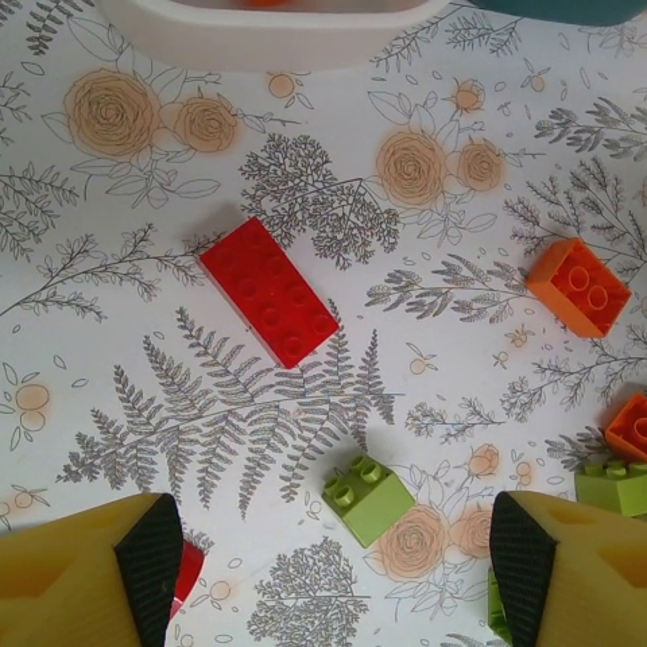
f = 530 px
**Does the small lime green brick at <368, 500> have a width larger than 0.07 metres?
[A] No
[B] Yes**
[A]

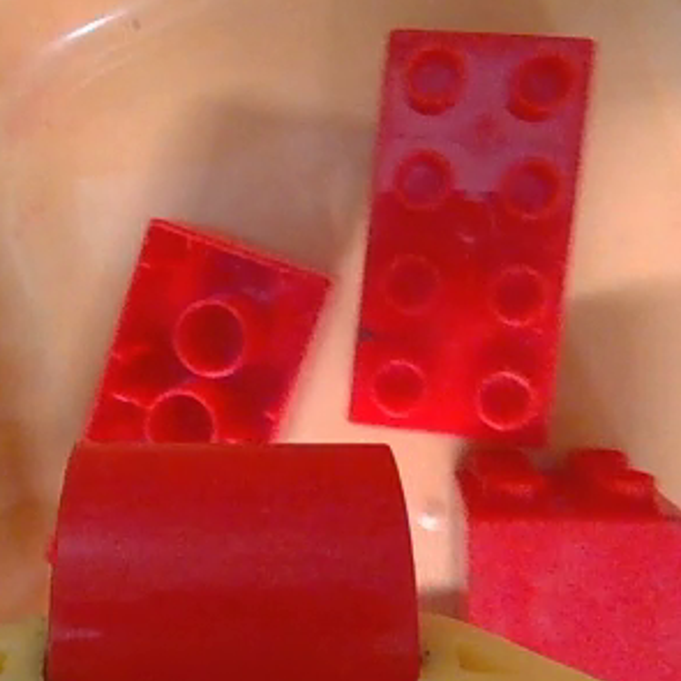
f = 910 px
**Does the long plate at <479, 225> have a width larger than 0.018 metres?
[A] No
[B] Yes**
[B]

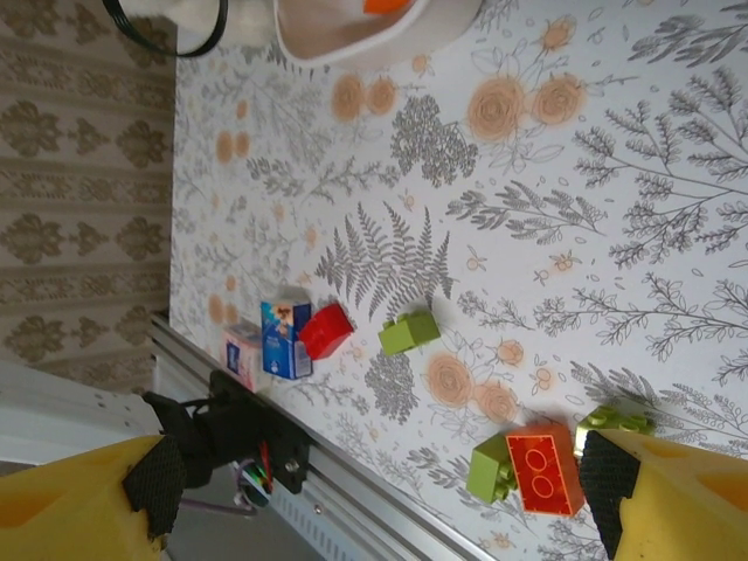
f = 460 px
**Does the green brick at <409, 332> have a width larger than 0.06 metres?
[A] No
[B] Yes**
[A]

